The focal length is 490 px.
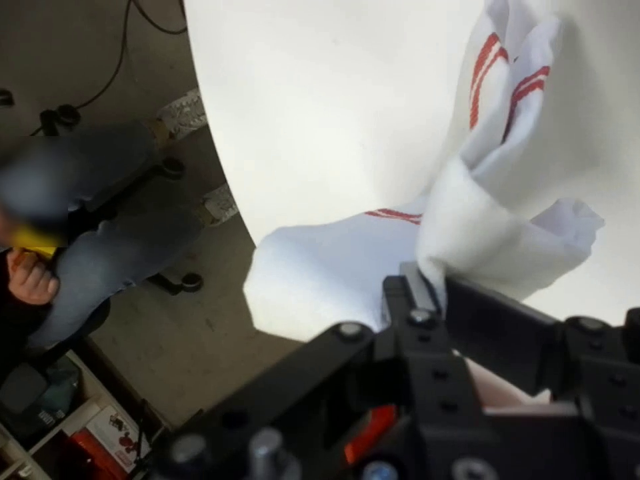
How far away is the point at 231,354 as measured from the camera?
1855 mm

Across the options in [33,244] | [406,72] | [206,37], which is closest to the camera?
[406,72]

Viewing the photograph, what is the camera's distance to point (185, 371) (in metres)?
2.030

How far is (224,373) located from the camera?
192.7 cm

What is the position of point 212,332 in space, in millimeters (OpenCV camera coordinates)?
(-400, 344, 1841)

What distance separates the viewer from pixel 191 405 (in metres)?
2.128

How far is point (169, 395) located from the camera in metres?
2.156

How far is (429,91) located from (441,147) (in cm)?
3.9

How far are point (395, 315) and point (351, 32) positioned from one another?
25.6 cm

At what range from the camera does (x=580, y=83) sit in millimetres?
285

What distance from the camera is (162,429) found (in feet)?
7.238

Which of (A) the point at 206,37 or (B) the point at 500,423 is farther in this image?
(A) the point at 206,37

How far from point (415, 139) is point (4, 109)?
6.016ft

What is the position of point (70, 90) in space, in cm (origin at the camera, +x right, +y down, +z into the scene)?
(-77.4, -46.6, 155.4)

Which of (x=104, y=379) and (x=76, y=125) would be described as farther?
(x=104, y=379)

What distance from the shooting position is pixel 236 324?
1766 mm

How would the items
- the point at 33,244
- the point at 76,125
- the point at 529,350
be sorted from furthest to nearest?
the point at 76,125, the point at 33,244, the point at 529,350

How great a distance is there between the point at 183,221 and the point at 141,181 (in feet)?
1.545

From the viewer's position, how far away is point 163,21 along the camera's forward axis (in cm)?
129.5

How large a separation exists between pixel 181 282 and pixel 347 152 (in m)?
1.496

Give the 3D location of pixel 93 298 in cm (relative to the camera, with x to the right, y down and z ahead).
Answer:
(-47.4, 12.3, 104.8)

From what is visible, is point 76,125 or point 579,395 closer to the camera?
point 579,395

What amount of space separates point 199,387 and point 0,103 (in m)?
1.268
